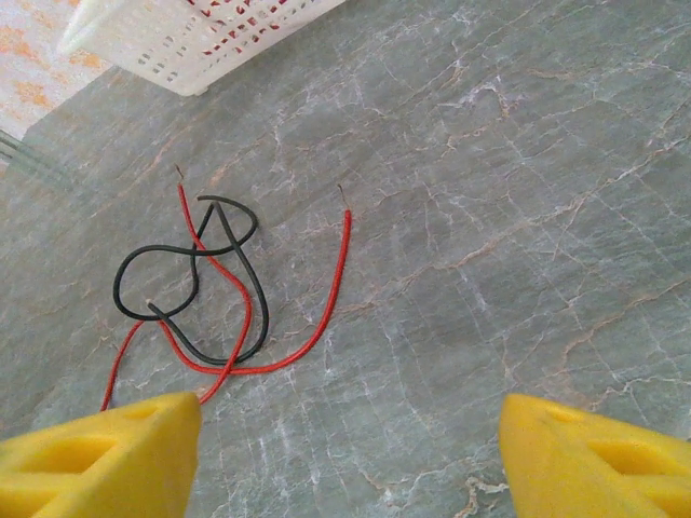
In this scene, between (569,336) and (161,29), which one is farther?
(161,29)

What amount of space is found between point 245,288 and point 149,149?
0.251 m

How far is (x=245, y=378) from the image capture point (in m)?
0.227

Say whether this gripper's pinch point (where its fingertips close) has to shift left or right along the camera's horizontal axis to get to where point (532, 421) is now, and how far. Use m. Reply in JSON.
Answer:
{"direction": "right", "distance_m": 0.034}

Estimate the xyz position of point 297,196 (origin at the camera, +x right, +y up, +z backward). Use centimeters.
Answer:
(-3.4, 3.7, -27.1)

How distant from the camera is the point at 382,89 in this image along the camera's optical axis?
0.894 feet

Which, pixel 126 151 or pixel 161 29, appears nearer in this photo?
pixel 161 29

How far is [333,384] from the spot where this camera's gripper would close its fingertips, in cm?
10.8

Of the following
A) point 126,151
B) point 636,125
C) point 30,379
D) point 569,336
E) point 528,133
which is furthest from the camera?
point 126,151

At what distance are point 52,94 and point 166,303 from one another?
1.973 ft

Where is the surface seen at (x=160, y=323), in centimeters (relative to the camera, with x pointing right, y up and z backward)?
(-12.6, -4.5, -28.0)

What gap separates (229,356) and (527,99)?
0.690ft

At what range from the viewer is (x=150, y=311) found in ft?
0.987

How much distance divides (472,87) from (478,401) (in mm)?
166

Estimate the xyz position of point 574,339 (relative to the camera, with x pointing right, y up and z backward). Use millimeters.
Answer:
(82, -31, -153)

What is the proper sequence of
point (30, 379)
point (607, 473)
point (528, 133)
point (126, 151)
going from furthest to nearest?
1. point (126, 151)
2. point (30, 379)
3. point (528, 133)
4. point (607, 473)

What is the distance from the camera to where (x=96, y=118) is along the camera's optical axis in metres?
0.561

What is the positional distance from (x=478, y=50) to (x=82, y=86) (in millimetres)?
672

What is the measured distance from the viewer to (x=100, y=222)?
1.349ft

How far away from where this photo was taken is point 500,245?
0.604 ft

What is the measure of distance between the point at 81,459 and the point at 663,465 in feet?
0.314

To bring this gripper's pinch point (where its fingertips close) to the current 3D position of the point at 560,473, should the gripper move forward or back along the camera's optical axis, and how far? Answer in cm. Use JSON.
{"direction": "back", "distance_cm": 2.5}

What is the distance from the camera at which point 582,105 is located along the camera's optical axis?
19.3cm

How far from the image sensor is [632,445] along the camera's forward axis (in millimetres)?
70

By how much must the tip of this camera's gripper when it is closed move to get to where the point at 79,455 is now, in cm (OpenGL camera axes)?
(-4.7, 0.1, 2.2)

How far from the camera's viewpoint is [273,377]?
0.218 metres

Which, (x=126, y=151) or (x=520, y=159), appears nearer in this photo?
(x=520, y=159)
